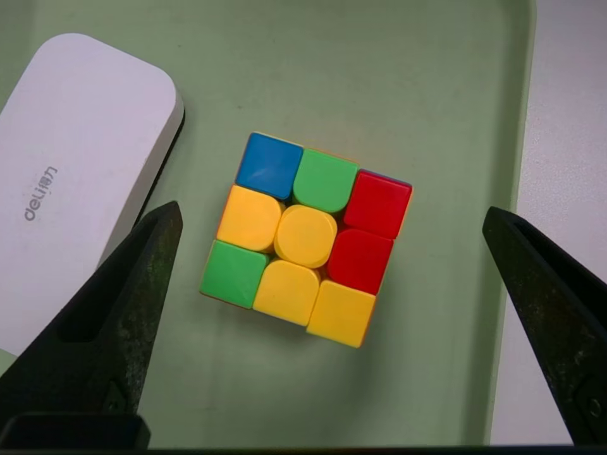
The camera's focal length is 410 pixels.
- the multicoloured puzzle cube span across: 5.4 cm
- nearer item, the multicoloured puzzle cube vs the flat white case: the multicoloured puzzle cube
